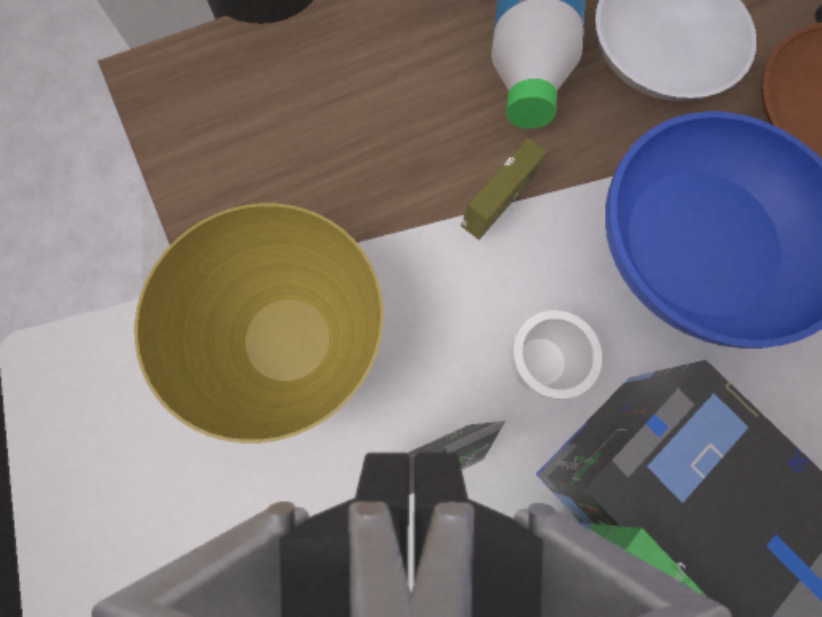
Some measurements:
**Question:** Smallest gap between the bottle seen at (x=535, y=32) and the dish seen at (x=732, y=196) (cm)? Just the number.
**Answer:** 4.9

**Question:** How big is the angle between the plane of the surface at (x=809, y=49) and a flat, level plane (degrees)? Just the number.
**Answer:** 24

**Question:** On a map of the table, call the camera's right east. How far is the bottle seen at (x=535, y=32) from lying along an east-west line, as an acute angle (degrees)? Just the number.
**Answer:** 82

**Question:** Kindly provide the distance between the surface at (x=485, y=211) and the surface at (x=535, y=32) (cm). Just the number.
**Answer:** 11.2

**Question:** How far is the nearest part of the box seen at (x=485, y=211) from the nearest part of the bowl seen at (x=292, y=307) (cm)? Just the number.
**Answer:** 7.4

